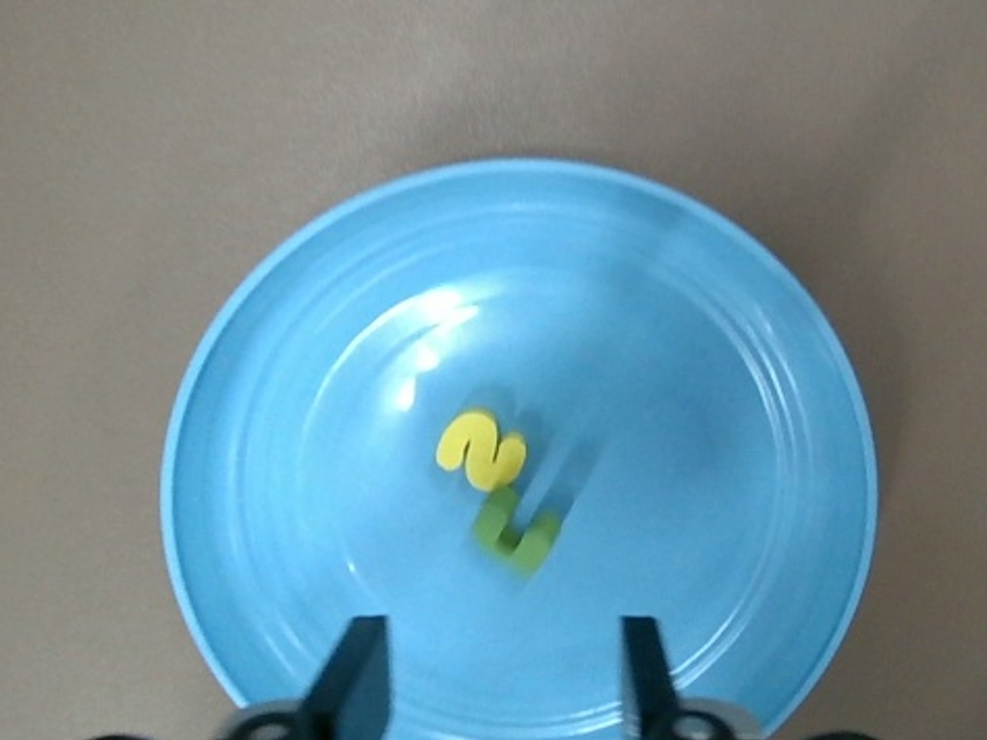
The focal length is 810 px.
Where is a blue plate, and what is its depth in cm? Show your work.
Pixel: (572, 302)
Edge pixels: (207, 656), (824, 321)
Apparent size = √((824 - 207)² + (656 - 321)²) = 702 px
Physical size ≈ 19.4 cm
Distance = focal length × physical size / apparent size = 810 × 19.4 / 702 = 22.4 cm
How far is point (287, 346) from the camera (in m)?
0.221
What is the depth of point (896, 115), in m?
0.228
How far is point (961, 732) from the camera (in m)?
0.265
